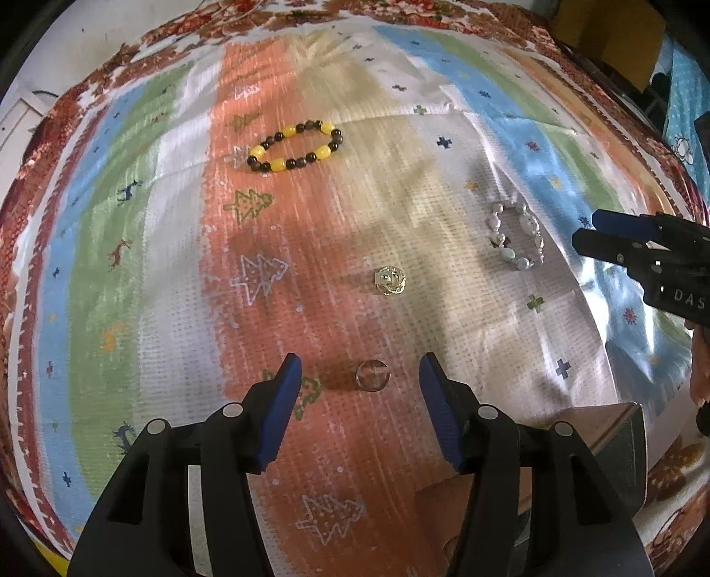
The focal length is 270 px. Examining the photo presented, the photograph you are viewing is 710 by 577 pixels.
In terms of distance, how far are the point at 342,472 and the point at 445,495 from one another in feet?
0.23

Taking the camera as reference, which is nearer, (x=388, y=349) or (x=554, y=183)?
(x=388, y=349)

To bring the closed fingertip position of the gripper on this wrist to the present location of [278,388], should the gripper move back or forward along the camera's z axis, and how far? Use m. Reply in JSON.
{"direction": "back", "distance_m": 0.038}

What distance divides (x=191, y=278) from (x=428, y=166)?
0.22 m

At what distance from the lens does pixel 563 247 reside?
207 mm

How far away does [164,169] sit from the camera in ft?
0.70

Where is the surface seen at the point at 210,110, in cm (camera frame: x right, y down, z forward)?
(-19.0, -23.2, 24.9)

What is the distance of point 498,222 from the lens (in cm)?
20.8

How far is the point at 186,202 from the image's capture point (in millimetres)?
199

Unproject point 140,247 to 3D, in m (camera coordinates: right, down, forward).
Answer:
(-0.193, -0.040, 0.180)

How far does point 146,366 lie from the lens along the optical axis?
0.482 ft

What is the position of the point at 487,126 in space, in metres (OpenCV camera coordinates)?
(0.154, -0.202, 0.258)

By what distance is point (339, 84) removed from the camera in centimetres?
27.0

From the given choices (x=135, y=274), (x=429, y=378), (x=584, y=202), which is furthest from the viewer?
(x=584, y=202)

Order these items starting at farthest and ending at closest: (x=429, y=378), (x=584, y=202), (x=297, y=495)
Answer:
1. (x=584, y=202)
2. (x=297, y=495)
3. (x=429, y=378)

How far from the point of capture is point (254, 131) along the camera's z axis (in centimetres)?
23.5

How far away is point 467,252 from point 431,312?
60 millimetres

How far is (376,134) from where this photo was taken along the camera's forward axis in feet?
0.77

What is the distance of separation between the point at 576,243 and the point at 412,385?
140mm

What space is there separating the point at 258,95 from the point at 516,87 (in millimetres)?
441

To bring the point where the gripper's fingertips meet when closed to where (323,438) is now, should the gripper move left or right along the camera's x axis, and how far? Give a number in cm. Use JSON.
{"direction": "left", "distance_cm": 2.2}

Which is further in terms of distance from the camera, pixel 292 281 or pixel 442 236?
pixel 442 236

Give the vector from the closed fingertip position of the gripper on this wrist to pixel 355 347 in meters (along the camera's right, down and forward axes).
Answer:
(-0.002, -0.001, 0.037)

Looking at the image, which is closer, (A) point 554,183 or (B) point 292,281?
(B) point 292,281

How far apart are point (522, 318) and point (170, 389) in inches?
10.13

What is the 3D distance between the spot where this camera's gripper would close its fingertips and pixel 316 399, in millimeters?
46

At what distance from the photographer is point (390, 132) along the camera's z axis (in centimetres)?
23.7
